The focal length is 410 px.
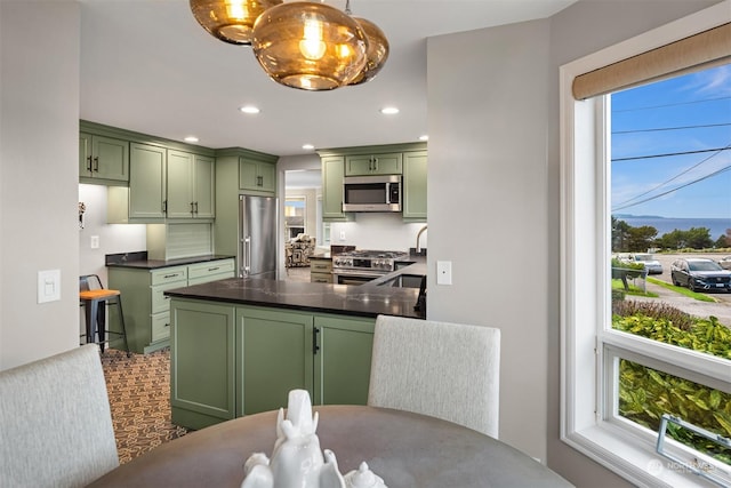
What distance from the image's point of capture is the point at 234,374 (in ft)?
8.36

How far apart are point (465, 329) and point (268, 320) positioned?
1362 mm

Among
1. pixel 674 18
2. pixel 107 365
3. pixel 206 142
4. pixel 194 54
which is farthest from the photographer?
pixel 206 142

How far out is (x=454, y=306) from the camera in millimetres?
2086

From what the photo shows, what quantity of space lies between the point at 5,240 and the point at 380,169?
404 centimetres

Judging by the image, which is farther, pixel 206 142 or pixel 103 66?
pixel 206 142

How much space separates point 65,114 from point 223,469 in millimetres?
1482

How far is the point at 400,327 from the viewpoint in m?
1.54

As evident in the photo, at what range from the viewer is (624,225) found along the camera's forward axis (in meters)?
1.77

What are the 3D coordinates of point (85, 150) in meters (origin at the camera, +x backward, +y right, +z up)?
(-3.83, -2.62, 0.87)

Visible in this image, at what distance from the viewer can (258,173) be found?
5.57 m

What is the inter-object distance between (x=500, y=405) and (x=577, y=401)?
0.35 m

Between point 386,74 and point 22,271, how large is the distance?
2.12 meters

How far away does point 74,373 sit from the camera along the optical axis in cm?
113

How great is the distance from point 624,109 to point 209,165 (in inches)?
186

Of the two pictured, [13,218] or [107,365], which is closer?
[13,218]

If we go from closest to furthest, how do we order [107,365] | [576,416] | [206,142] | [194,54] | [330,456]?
[330,456] < [576,416] < [194,54] < [107,365] < [206,142]

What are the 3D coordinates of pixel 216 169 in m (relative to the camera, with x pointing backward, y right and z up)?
(-5.35, -1.94, 0.97)

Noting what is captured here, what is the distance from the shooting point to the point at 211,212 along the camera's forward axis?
211 inches

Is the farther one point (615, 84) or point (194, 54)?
point (194, 54)

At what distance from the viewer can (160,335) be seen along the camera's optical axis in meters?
4.36

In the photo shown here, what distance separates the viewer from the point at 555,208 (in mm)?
1890

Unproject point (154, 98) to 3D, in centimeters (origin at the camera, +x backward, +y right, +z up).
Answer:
(-310, -159, 109)
